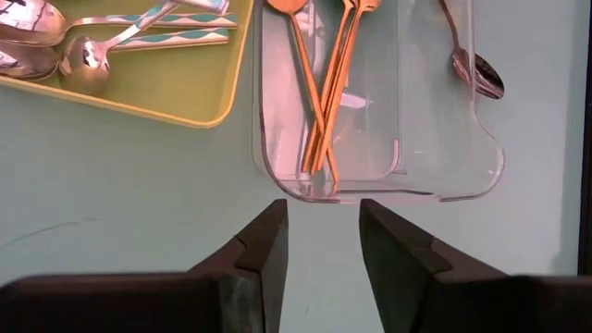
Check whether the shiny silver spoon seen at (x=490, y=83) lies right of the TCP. yes
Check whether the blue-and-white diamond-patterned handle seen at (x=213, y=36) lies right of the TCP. no
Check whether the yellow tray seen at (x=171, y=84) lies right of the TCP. no
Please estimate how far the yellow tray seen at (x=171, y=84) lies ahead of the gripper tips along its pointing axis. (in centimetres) About 15.3 centimetres.
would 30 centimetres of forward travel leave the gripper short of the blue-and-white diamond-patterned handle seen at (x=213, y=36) no
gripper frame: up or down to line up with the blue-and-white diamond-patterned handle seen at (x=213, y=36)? Up.
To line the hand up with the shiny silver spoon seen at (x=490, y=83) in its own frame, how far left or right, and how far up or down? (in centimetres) Right by 20.6 centimetres / up by 2.6 centimetres.
